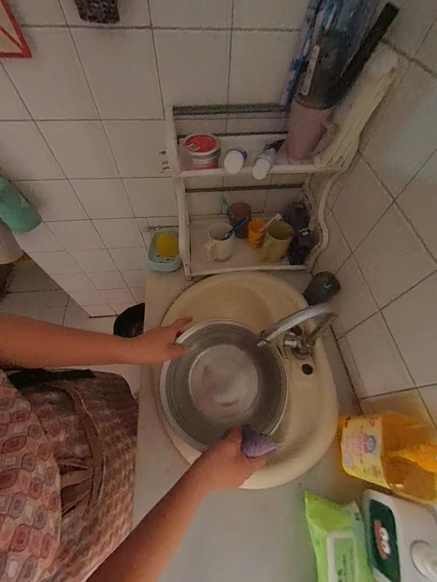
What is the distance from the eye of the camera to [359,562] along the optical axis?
0.407 meters

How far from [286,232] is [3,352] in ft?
2.187

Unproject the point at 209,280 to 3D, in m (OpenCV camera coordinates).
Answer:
(-0.026, -0.032, 0.723)

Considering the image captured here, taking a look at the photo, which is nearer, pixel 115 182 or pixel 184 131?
pixel 184 131

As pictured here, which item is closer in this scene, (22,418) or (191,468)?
(22,418)

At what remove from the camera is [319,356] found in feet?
1.955

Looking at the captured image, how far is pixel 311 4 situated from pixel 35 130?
2.041 feet

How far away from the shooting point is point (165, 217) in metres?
0.805

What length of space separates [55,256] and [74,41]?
2.238ft

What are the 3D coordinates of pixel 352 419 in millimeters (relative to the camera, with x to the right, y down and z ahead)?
(274, 263, 482)

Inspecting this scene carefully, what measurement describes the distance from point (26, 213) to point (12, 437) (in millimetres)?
666

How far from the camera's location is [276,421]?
1.329 ft

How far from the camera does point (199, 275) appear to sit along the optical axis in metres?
0.726

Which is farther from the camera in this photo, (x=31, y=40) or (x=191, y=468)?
(x=31, y=40)

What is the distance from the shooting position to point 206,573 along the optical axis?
45.3 cm

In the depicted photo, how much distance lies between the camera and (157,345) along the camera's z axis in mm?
408

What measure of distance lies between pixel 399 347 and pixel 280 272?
339 mm

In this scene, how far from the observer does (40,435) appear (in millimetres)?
250

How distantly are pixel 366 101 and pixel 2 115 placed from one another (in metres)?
0.744

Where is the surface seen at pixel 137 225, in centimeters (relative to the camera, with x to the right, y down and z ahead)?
(-28.3, -23.1, 82.6)

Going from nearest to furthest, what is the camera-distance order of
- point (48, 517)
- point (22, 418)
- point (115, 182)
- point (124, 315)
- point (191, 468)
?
point (48, 517) → point (22, 418) → point (191, 468) → point (115, 182) → point (124, 315)

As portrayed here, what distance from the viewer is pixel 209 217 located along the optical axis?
0.814 meters

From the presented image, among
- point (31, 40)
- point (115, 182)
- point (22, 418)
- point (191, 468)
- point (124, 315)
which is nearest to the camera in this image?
point (22, 418)
